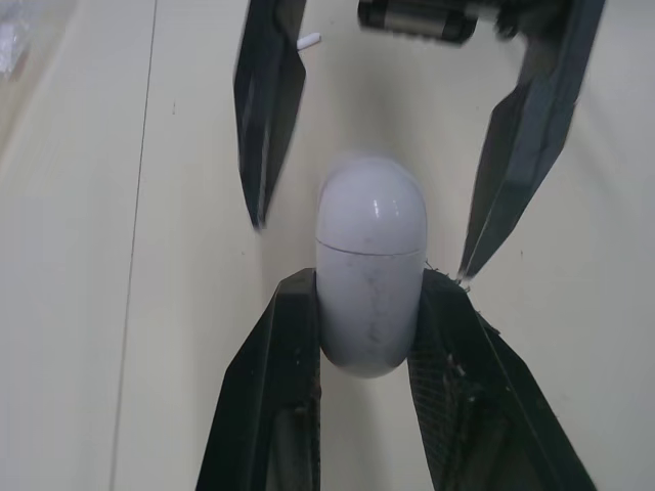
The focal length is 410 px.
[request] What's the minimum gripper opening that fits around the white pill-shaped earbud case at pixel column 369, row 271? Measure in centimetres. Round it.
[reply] 2
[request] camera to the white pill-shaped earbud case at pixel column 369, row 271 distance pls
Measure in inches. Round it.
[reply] 3
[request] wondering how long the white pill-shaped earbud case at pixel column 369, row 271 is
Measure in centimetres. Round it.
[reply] 4
